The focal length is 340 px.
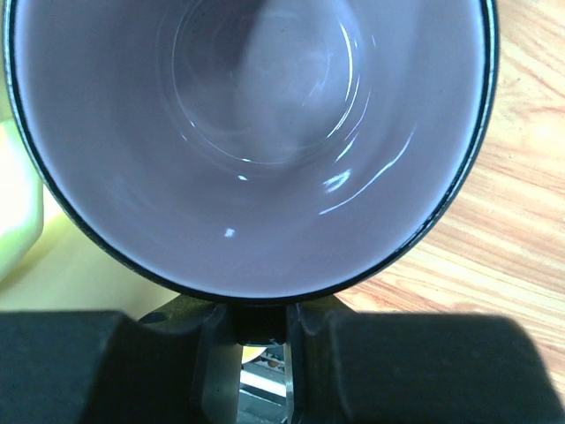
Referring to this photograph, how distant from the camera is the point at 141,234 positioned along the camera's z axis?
0.295ft

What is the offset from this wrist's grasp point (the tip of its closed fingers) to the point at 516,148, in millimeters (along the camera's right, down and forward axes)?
(112, -47, 3)

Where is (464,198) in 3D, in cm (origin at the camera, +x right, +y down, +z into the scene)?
(8.9, -0.5, 16.5)

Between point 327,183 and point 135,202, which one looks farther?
point 327,183

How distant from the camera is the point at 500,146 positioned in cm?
15.2

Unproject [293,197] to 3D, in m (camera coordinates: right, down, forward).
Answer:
(0.005, -0.004, 0.123)

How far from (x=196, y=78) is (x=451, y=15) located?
0.298 ft

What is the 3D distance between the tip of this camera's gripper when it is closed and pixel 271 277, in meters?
0.058

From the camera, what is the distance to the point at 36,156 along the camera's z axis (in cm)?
7.5

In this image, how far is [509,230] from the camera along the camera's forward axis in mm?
171

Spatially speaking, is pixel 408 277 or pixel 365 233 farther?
pixel 408 277

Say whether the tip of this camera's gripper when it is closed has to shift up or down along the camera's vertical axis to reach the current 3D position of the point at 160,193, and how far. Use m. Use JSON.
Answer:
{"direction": "up", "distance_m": 0.025}

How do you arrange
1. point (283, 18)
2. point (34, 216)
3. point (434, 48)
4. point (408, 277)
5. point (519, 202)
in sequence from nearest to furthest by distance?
point (434, 48) → point (34, 216) → point (283, 18) → point (519, 202) → point (408, 277)

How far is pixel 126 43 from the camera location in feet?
0.333

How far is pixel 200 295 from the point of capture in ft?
0.280

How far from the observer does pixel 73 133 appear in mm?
84

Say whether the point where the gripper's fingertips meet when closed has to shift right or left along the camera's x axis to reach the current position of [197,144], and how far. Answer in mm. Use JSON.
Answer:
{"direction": "left", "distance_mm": 26}

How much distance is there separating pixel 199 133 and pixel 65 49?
2.34 inches

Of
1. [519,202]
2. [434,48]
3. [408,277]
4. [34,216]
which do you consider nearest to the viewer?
[434,48]

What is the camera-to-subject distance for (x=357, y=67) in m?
0.133

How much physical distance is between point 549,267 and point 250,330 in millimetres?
176

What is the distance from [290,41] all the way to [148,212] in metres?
0.089

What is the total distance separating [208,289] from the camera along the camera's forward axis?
8.5cm

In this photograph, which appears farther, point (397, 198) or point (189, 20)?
point (189, 20)

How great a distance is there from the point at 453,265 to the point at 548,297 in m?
0.059

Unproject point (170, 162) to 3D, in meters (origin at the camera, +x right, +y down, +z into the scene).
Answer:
(-0.037, -0.016, 0.116)

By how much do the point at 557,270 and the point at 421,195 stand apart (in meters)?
0.151
